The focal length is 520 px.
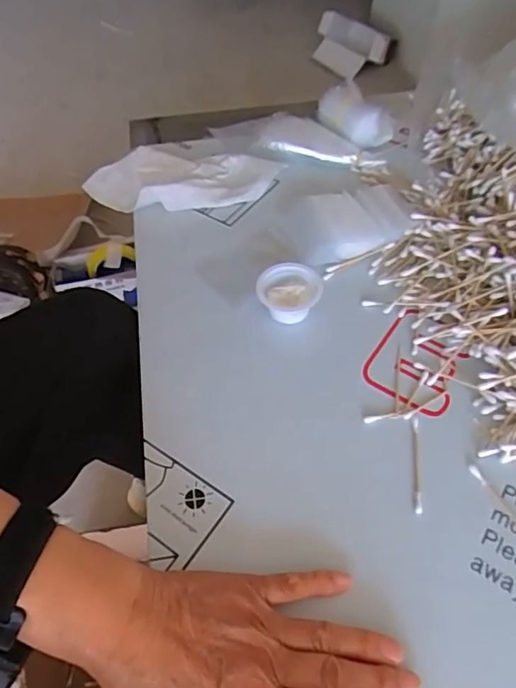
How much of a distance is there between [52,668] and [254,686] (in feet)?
1.75

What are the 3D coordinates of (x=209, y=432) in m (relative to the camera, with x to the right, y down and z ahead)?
(-0.039, 0.072, 0.421)

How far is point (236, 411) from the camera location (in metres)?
0.43

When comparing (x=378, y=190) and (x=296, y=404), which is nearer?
(x=296, y=404)

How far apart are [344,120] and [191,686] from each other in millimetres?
541

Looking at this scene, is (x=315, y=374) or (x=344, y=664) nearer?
(x=344, y=664)

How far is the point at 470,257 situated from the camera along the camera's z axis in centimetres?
43.4

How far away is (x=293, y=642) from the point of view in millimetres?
288

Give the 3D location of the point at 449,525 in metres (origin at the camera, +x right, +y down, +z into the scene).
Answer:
(0.126, 0.120, 0.341)

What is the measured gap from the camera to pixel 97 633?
0.839 feet

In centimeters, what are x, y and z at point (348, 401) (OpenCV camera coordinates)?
(7.1, 4.5, 40.6)

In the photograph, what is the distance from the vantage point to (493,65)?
1.793ft

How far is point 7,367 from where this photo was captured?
0.41 meters

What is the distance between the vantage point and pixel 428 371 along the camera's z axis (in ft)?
1.34

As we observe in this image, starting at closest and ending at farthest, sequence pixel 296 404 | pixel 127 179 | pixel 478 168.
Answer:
pixel 296 404 → pixel 478 168 → pixel 127 179

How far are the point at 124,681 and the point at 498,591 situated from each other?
0.22m

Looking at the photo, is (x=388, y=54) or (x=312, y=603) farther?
(x=388, y=54)

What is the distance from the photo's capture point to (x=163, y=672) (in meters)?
0.26

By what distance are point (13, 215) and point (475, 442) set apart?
3.611 ft

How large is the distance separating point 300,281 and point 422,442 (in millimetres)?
161

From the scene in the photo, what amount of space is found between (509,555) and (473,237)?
251 millimetres

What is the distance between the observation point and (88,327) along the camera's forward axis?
0.42 m

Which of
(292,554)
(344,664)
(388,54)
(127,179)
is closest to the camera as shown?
(344,664)
